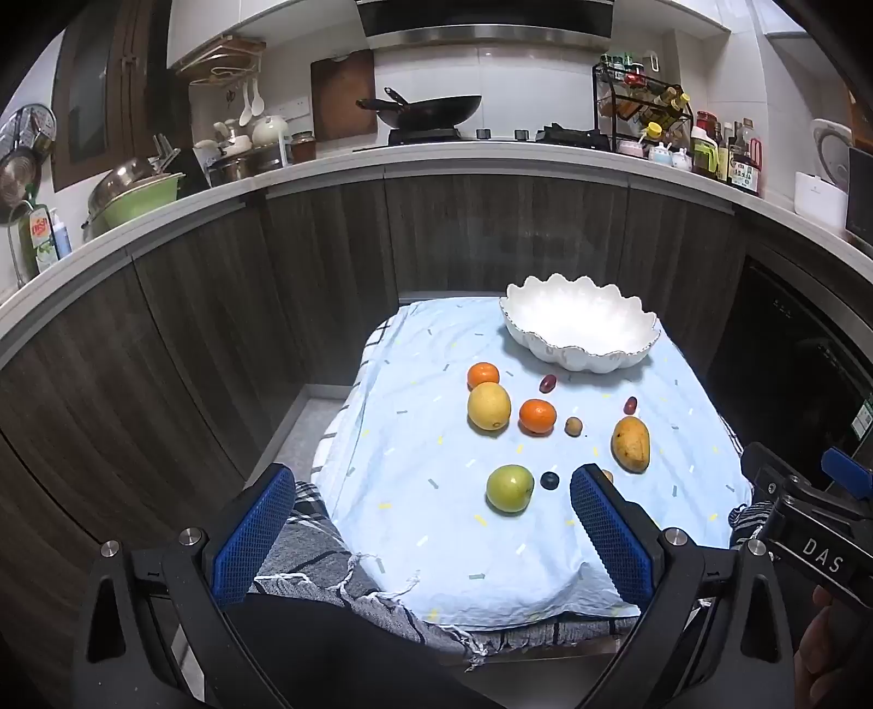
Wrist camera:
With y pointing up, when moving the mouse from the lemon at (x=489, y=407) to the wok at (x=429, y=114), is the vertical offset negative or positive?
positive
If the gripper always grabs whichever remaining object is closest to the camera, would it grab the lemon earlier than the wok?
yes
